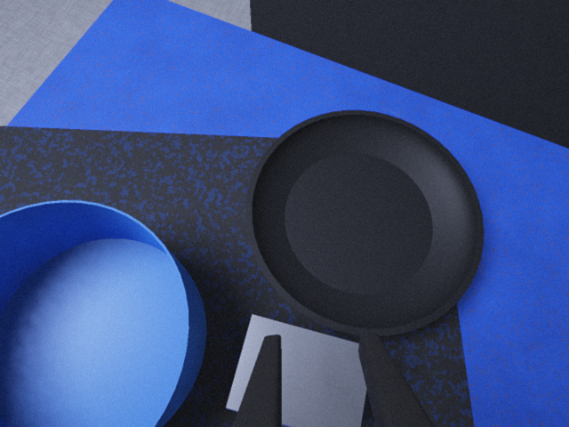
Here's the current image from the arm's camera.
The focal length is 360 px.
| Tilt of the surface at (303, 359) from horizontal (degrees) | 0° |
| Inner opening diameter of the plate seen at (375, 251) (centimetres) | 15.3cm |
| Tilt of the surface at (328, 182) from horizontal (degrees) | 0° |
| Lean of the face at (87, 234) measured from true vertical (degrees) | 3° |
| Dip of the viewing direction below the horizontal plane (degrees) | 70° |
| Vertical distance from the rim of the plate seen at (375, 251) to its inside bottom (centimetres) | 1.8cm |
